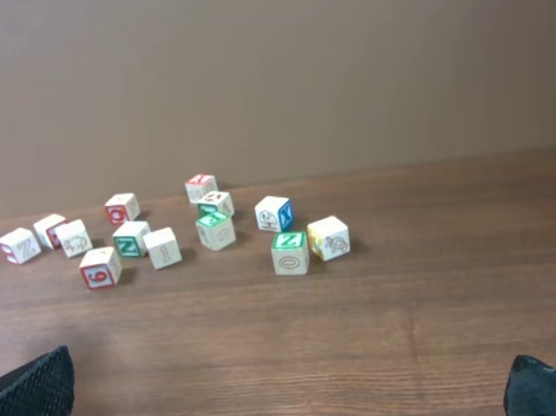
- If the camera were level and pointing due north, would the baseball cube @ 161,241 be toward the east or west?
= west
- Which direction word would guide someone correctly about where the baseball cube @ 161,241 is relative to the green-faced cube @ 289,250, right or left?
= left
